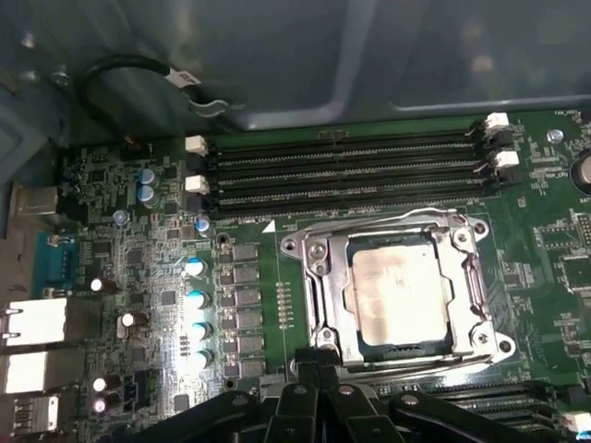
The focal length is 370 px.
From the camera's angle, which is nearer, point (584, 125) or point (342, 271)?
point (342, 271)

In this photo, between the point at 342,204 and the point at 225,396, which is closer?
the point at 225,396

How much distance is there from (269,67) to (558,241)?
0.164 m

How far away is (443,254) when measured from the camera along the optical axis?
173mm

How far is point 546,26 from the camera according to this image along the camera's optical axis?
0.465 ft

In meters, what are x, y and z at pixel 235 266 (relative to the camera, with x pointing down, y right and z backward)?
(0.019, -0.029, -0.176)

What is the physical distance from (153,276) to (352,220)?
0.330 feet

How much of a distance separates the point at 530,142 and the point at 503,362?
0.380ft

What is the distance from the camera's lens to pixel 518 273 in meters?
0.178

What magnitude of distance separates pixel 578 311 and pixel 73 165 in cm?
26.3

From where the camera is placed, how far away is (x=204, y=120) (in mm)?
185

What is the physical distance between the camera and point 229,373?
0.540 feet

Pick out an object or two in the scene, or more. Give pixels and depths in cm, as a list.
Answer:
- motherboard [138,277]: 17.6 cm
- cpu [399,293]: 16.7 cm

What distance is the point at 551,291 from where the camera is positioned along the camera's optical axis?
0.176 meters

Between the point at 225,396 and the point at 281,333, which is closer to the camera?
the point at 225,396

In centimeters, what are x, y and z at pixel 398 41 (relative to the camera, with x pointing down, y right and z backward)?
(-7.3, 4.1, -14.4)

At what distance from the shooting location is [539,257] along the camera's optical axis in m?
0.180

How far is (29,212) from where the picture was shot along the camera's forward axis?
0.157m
